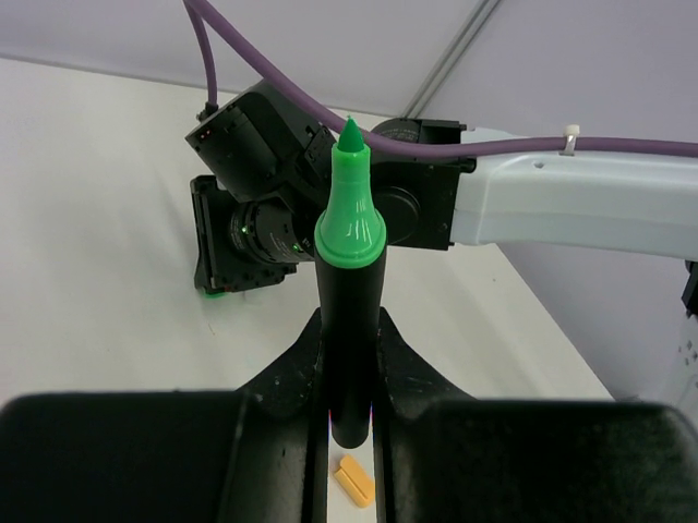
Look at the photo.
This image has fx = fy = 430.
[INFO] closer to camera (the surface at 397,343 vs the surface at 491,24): The surface at 397,343.
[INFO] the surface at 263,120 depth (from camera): 10 inches.
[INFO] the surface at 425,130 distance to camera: 10 inches.
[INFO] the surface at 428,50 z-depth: 34 inches.
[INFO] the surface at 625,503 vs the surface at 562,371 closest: The surface at 625,503.
